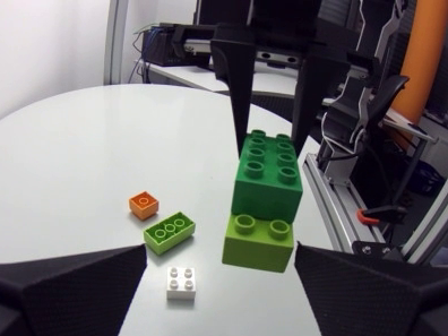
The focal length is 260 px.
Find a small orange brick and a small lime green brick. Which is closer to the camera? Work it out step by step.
Small orange brick: at (144, 204), depth ≈ 35.2 cm
Small lime green brick: at (259, 239), depth ≈ 11.0 cm
Comparison: 11.0 < 35.2
Answer: small lime green brick
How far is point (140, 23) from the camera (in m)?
1.602
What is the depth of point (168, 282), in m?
0.260
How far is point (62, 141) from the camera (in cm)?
49.7
